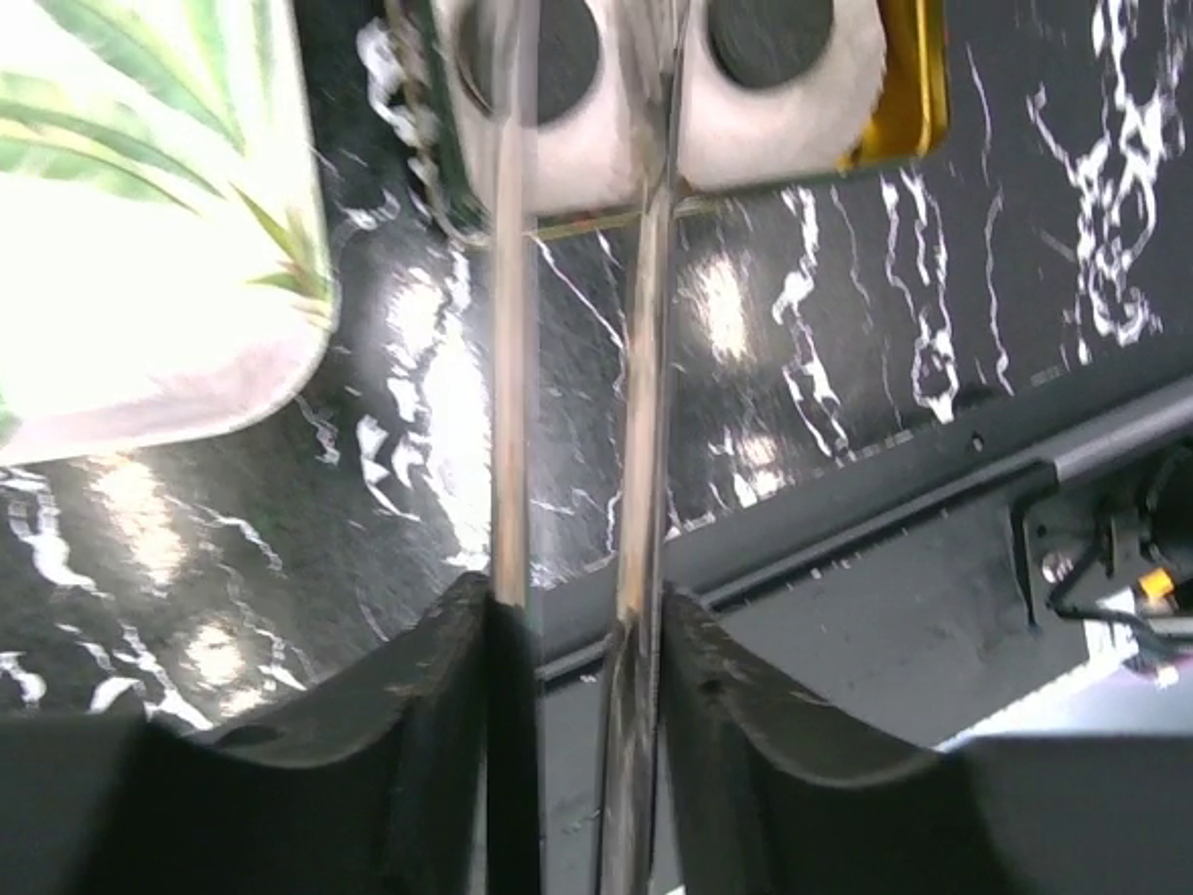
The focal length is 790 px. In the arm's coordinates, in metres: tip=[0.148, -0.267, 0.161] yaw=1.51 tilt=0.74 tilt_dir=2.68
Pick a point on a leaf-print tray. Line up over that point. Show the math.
Leaf-print tray: pixel (136, 293)
Spot straight below the gripper: (445, 470)
Gap right in the image ≈ -0.095 m
Gap up in the image ≈ 0.060 m
Image right, in the arm's axes = (cos(yaw), sin(yaw)) = (cos(1.51), sin(1.51)) = (0.061, 0.998)
Image up, in the arm's axes = (-sin(yaw), cos(yaw)) = (-0.998, 0.061)
Move = gap right · image right + gap up · image up = -0.095 · (0.061, 0.998) + 0.060 · (-0.998, 0.061) = (-0.066, -0.091) m
Goal = tip + move = (0.148, -0.267) + (-0.066, -0.091) = (0.082, -0.358) m
Length of the move = √((-0.066)² + (-0.091)²) = 0.112 m
Already lined up (within 0.02 m)? 0.112 ≥ 0.02, so no
